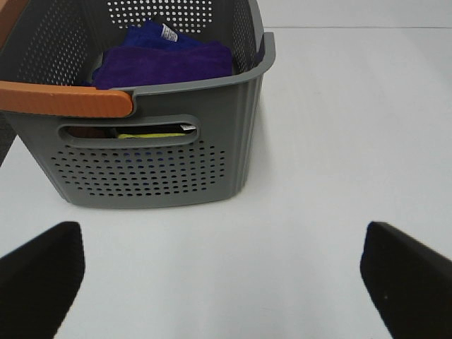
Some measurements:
Looking through the wrist camera, do I go up or down to face the purple folded towel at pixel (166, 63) head-on?
Answer:
Seen from the hand camera, aiming at the purple folded towel calls for a shift up.
Forward distance along the gripper's axis, fingertips to the purple folded towel in mm?
Answer:
The forward offset of the purple folded towel from the gripper's fingertips along the gripper's pointing direction is 375 millimetres.
How far to go forward till I'm level with the grey perforated basket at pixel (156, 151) in mm?
Answer:
The axial distance from the jaws to the grey perforated basket is 203 millimetres.
